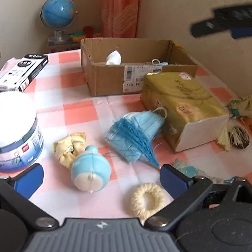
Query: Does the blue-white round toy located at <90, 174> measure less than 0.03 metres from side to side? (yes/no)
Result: No.
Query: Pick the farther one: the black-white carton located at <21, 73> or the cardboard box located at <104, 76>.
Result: black-white carton
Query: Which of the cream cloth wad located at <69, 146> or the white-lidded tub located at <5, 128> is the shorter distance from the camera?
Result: white-lidded tub
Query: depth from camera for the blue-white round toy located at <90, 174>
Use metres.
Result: 0.196
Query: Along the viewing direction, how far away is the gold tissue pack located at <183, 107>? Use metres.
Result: 0.252
